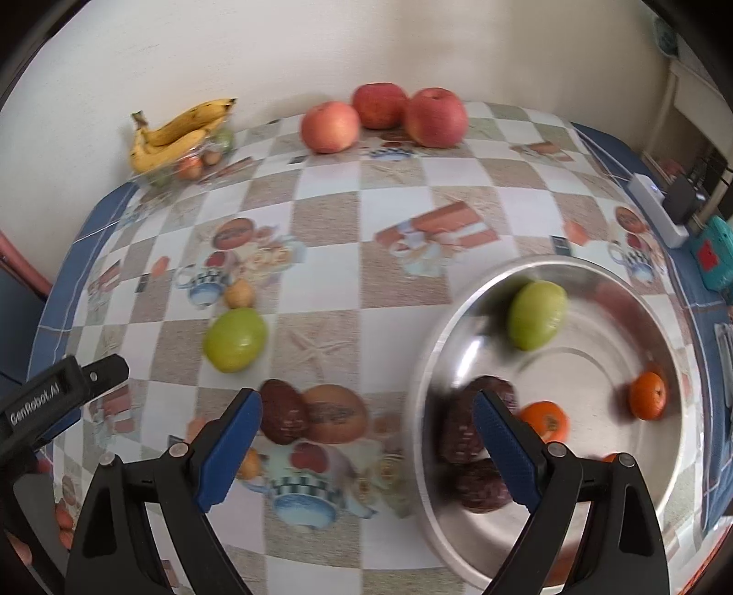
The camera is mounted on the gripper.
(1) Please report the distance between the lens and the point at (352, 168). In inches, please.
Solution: 10.5 inches.
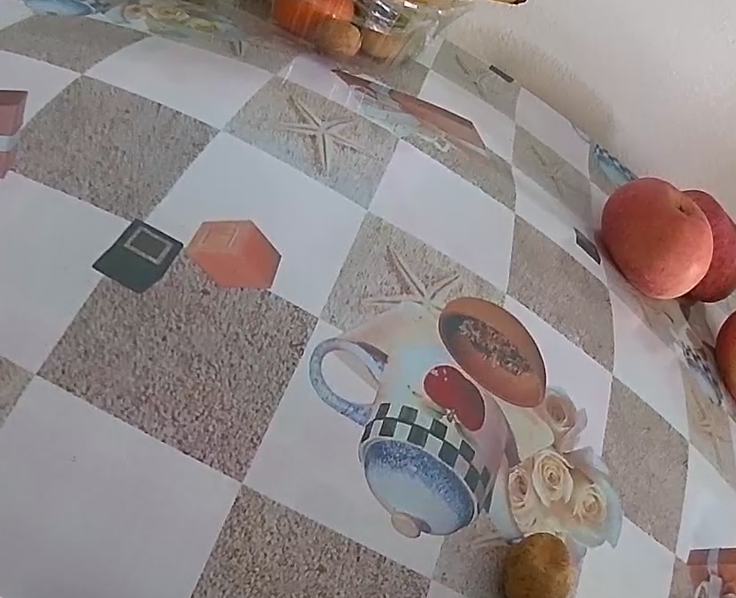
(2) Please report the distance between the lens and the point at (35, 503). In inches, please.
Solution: 4.2 inches.
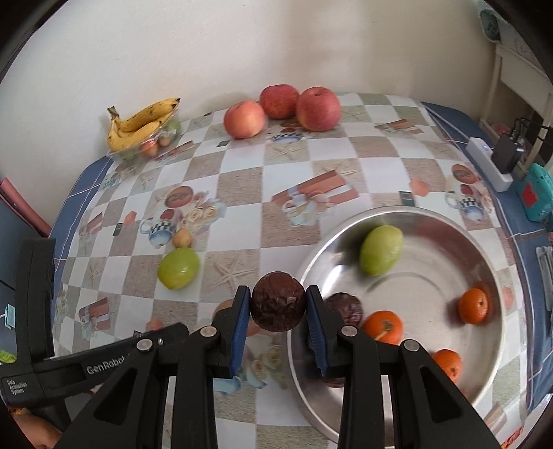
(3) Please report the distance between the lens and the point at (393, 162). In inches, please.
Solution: 9.6 inches.
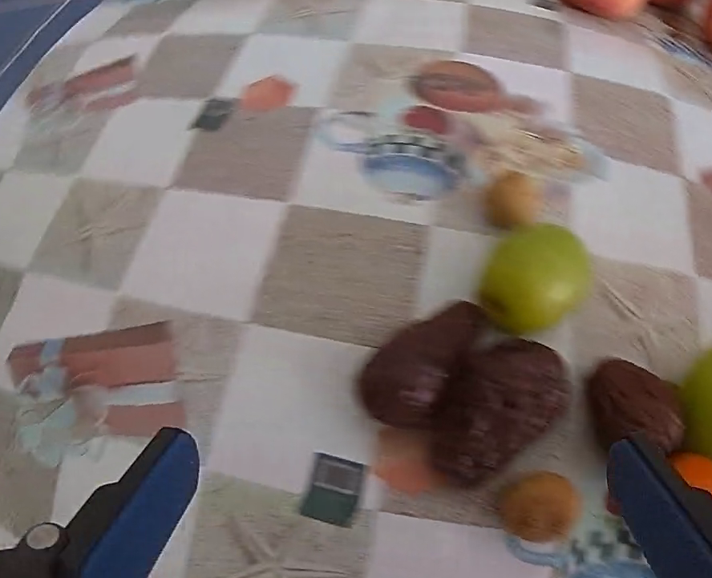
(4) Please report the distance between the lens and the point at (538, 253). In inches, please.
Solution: 6.5 inches.
